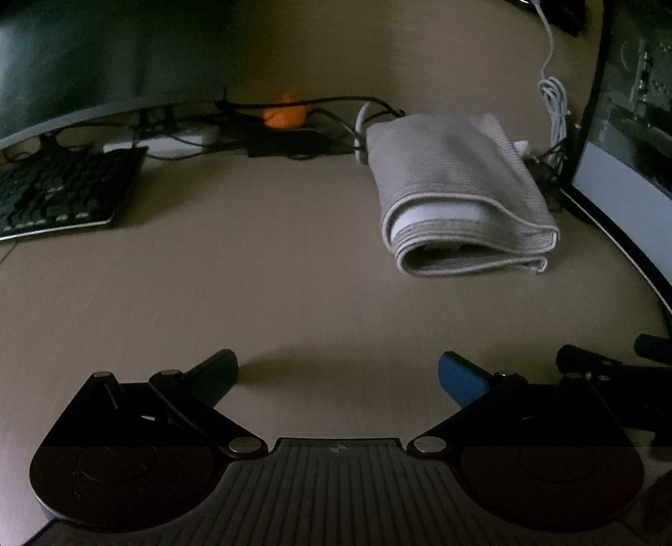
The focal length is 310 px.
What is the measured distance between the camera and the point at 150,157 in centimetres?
35.6

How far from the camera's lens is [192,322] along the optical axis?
17.5 centimetres

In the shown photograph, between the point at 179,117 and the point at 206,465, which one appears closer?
the point at 206,465

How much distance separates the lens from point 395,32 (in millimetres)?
325

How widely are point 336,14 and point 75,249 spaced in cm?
40.9

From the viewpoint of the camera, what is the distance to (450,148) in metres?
0.234

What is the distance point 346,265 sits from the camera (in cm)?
22.4

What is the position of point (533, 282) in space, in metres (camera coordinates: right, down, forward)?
(0.168, 0.004, 0.232)

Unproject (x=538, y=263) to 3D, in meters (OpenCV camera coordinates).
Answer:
(0.174, -0.012, 0.233)

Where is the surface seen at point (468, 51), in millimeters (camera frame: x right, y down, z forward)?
(187, -322, 334)

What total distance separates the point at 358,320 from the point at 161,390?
12.9 centimetres

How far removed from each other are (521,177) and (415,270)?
0.455 ft

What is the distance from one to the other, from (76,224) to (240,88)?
290mm

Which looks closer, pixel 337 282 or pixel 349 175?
pixel 337 282

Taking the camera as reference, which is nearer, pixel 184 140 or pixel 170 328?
pixel 170 328

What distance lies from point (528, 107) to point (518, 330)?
1.319 ft

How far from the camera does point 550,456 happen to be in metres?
0.048

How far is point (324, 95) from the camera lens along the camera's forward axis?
389 millimetres

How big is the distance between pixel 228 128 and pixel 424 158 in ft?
0.973

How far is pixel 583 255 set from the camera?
292 millimetres

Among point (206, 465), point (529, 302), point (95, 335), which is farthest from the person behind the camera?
point (529, 302)

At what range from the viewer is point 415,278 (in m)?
0.220

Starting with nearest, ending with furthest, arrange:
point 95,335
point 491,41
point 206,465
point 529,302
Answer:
1. point 206,465
2. point 95,335
3. point 529,302
4. point 491,41
